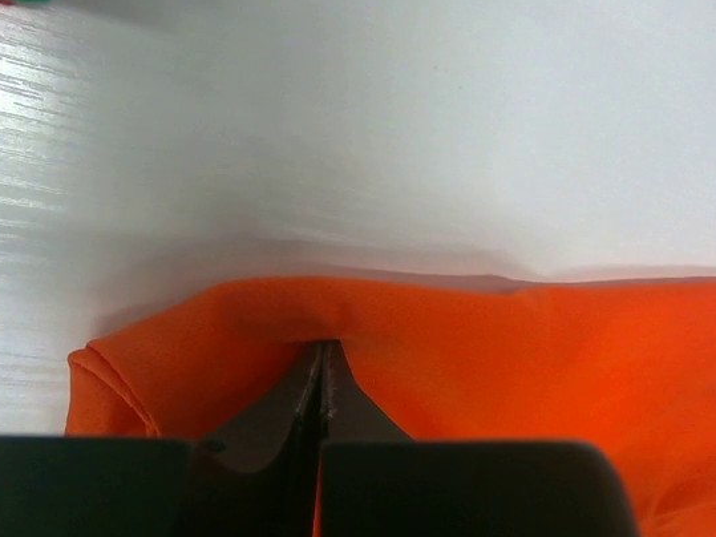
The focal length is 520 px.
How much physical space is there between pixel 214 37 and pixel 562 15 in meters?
0.09

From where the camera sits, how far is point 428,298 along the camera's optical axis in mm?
152

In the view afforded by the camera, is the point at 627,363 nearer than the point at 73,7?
No

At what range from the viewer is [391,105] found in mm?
133

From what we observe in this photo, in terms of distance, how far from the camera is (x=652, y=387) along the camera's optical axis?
0.21 metres

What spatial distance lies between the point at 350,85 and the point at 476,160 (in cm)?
4.3

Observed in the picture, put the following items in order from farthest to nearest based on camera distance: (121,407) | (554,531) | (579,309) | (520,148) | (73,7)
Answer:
(579,309) → (520,148) → (121,407) → (73,7) → (554,531)

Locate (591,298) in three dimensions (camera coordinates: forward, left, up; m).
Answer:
(0.182, -0.081, -0.010)

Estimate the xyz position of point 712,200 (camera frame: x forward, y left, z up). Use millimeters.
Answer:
(194, -130, 25)

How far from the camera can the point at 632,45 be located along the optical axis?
15.5 centimetres

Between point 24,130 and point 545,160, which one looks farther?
point 545,160

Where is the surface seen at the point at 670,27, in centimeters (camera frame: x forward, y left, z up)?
(15.8, -9.2, 7.1)

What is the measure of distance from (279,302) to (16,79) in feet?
0.24

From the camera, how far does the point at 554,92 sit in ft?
0.49

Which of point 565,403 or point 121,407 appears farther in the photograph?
point 565,403

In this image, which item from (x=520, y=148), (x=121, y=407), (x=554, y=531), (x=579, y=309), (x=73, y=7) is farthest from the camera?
(x=579, y=309)

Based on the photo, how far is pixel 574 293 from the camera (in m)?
0.18

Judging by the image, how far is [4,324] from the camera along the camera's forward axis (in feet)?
0.38

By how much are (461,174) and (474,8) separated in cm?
4.2

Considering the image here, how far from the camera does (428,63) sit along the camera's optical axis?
133 millimetres

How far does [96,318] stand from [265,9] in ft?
0.27

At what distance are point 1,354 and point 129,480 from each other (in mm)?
110

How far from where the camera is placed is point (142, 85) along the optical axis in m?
0.11
